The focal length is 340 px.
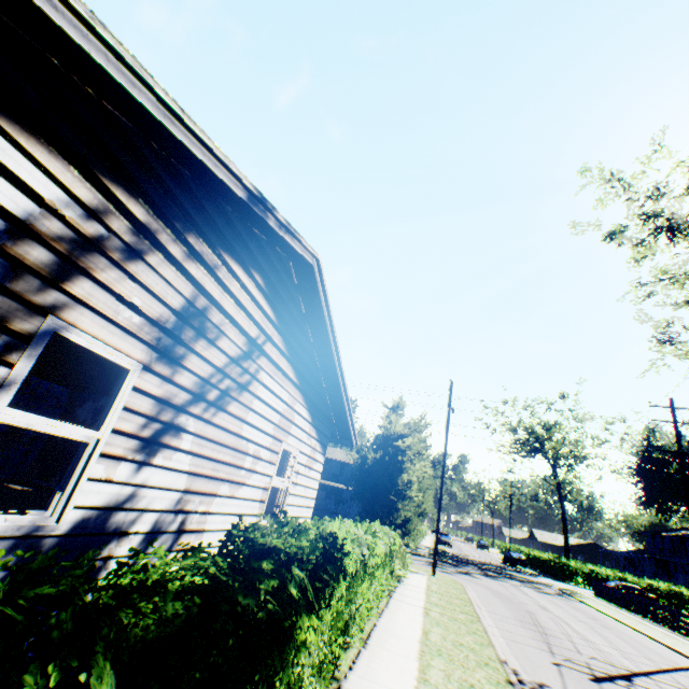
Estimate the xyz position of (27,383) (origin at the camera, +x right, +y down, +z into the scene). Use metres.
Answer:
(-10.43, 1.29, 11.34)

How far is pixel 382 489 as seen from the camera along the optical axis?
13.1 meters

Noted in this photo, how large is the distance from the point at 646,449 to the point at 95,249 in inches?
4103

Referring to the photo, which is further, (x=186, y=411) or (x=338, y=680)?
(x=338, y=680)

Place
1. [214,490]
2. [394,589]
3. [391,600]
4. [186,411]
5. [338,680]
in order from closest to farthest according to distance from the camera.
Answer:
1. [186,411]
2. [214,490]
3. [338,680]
4. [391,600]
5. [394,589]

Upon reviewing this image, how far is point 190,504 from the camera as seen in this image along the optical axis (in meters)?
4.60

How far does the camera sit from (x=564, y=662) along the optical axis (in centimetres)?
995

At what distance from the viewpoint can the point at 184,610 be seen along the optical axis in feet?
6.61

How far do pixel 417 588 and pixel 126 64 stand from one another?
60.2ft

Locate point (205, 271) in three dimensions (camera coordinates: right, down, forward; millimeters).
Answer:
(-1796, -936, 4438)

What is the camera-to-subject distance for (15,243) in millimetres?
2520

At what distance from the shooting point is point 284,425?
7137mm

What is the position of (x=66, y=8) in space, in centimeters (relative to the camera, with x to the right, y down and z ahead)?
(-179, -216, 221)

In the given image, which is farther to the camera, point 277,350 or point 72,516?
point 277,350

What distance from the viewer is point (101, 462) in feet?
10.9

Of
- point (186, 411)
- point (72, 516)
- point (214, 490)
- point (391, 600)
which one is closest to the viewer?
point (72, 516)

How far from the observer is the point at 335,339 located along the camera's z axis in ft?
25.8

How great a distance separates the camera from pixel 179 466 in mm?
4340

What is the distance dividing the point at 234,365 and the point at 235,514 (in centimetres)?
251

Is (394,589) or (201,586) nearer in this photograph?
(201,586)

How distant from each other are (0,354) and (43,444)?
1284 centimetres

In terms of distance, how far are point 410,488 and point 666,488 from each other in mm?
77263

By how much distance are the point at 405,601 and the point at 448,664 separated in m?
5.17
